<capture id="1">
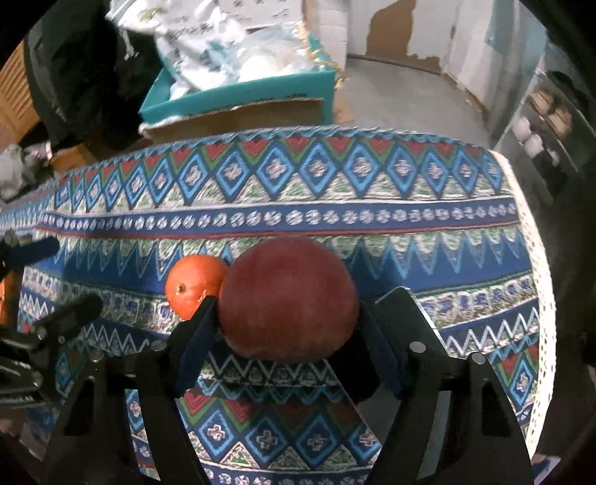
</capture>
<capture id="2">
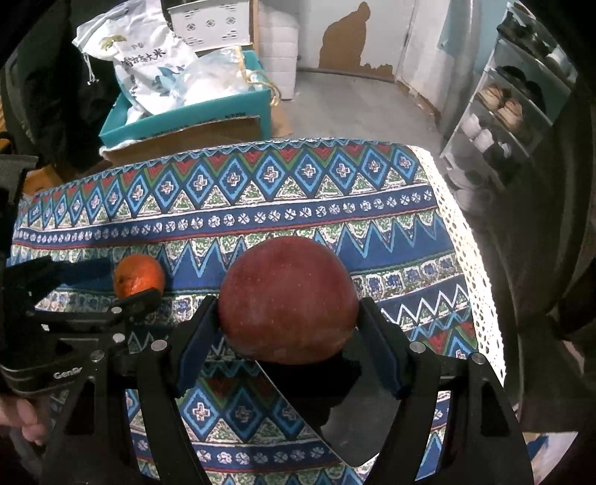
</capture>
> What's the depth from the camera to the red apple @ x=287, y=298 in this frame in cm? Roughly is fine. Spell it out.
Nine centimetres.
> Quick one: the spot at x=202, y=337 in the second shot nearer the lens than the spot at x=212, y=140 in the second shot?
Yes.
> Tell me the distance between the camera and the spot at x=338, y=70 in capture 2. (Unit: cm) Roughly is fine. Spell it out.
One hundred twenty-one centimetres.
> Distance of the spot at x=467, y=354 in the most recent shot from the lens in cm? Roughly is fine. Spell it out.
Fourteen centimetres.
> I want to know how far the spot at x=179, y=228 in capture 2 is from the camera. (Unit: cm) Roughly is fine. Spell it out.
Twenty centimetres.
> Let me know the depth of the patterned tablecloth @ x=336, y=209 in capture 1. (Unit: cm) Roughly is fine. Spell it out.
Seventeen centimetres.
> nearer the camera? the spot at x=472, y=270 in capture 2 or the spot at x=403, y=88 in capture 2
The spot at x=472, y=270 in capture 2.
